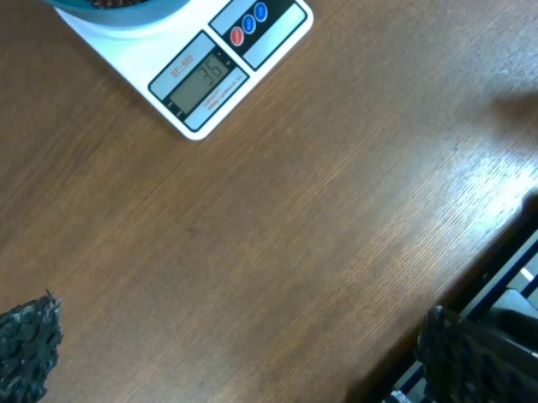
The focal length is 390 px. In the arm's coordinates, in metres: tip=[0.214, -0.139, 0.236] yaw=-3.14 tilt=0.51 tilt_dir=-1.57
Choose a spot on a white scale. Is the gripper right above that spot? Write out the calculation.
White scale: at (193, 67)
Going straight down, the gripper lands at: (245, 241)
Offset right in the picture ≈ -0.045 m
Offset up in the picture ≈ 0.146 m
Picture right, in the arm's axes = (cos(yaw), sin(yaw)) = (cos(-3.14), sin(-3.14)) = (-1.000, -0.002)
Picture up, in the arm's axes = (-sin(yaw), cos(yaw)) = (0.002, -1.000)
Move = offset right × picture right + offset up × picture up = -0.045 × (-1.000, -0.002) + 0.146 × (0.002, -1.000) = (0.045, -0.146) m
Target = tip + move = (0.214, -0.139) + (0.045, -0.146) = (0.259, -0.285) m
Distance to move = √(0.045² + (-0.146)²) = 0.153 m
Lined up (within 0.02 m)? 0.153 ≥ 0.02, so no
